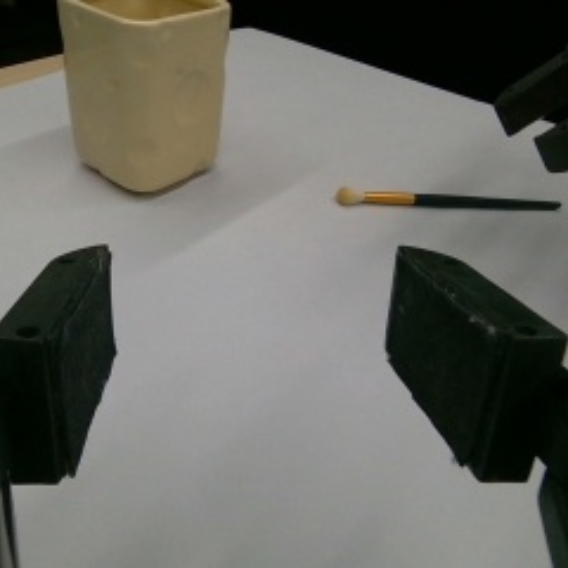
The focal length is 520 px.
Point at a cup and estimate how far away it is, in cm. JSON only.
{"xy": [145, 46], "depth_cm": 27.3}
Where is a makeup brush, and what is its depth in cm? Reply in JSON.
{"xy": [349, 195], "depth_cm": 34.7}
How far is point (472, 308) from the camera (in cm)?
8.2
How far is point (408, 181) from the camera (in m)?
0.381
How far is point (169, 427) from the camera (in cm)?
21.3
